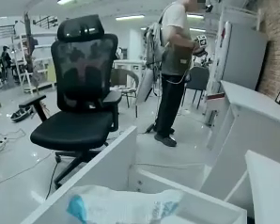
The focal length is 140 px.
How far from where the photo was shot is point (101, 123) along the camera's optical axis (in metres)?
0.950

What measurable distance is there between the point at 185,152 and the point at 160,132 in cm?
37.6

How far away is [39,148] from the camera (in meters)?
1.333

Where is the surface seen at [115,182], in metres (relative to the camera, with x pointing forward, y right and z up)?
(0.275, -0.051, -0.149)

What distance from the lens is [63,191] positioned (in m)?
0.144

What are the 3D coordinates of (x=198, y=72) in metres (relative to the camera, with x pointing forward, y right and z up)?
(2.786, 1.113, 0.771)

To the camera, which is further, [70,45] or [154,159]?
[154,159]

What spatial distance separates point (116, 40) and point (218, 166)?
1100 mm

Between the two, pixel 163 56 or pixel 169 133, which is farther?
pixel 169 133

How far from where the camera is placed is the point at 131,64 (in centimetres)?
271.3

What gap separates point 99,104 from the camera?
1153 millimetres

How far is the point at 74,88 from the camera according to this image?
42.18 inches

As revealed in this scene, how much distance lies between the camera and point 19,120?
1.881m

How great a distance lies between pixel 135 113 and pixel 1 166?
204.2 centimetres

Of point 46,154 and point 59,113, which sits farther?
point 46,154

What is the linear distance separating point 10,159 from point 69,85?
1072 mm

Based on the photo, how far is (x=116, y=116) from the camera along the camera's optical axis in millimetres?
965
